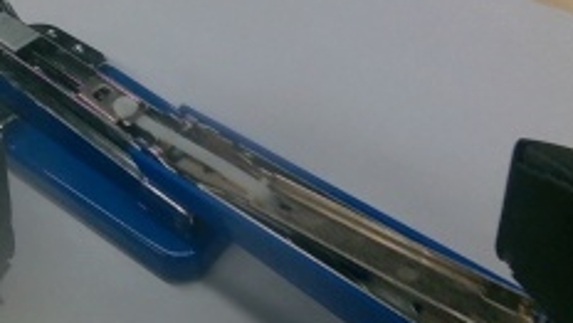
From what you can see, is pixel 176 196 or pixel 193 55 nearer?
pixel 176 196

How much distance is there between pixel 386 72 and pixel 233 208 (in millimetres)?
116

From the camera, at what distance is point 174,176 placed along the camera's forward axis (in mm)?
148

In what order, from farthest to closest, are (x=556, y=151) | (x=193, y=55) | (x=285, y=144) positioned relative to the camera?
(x=193, y=55)
(x=285, y=144)
(x=556, y=151)

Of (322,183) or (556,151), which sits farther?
(322,183)

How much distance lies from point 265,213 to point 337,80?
0.332 ft

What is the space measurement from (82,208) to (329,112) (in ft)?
0.331

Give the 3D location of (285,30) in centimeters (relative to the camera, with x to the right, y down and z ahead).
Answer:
(-0.1, -6.0, 24.7)

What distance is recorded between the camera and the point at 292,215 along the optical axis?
0.141 m

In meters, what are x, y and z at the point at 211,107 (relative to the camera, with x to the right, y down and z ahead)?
(-0.030, -0.022, 0.212)

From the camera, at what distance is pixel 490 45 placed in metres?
0.248

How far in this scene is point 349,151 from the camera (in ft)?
0.661

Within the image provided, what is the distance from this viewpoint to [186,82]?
22.0 centimetres

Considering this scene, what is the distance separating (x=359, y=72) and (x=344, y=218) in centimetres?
10.5

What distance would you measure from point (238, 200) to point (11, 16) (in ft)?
0.393

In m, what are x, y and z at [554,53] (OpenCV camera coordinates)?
(0.114, -0.047, 0.248)

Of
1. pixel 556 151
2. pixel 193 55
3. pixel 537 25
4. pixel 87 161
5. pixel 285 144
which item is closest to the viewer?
pixel 556 151

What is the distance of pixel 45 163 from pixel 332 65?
0.407ft

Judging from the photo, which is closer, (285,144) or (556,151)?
(556,151)

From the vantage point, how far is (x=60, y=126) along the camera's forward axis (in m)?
0.172

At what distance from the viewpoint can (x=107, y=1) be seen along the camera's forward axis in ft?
0.833

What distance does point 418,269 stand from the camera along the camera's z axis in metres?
0.130

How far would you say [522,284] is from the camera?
9.8 cm
